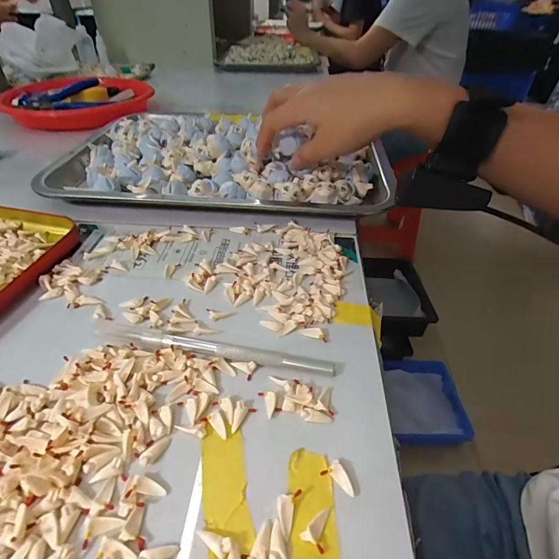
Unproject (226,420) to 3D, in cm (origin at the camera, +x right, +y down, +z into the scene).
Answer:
(-2.7, 7.2, 18.7)

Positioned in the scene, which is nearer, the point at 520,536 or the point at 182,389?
the point at 182,389

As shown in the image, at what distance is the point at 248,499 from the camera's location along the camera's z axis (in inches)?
6.36

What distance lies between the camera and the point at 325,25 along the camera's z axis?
208.9 cm

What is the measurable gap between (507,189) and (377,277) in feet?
3.28

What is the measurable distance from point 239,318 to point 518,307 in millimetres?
1562

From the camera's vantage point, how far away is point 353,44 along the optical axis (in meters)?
1.06

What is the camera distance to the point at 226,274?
28.1 centimetres

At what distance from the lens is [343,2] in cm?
223.8

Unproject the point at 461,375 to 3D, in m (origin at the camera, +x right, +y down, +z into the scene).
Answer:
(0.755, 0.397, 1.525)

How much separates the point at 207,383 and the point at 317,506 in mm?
82

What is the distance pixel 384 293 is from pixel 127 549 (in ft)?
3.76

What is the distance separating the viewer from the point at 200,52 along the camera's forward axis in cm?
92.7

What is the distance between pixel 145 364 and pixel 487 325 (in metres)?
1.60

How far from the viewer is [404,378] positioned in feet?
3.43

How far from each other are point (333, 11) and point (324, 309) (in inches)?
110.60

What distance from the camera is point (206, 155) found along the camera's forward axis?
0.40m

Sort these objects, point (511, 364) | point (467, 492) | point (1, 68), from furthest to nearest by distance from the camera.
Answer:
point (511, 364)
point (1, 68)
point (467, 492)

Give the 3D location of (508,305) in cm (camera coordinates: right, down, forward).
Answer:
(92.2, 10.3, 147.6)

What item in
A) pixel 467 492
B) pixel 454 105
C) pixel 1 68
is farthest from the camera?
pixel 1 68

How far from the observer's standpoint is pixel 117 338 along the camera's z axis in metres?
0.22

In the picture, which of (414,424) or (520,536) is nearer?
(520,536)

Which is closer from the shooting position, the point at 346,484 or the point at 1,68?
the point at 346,484
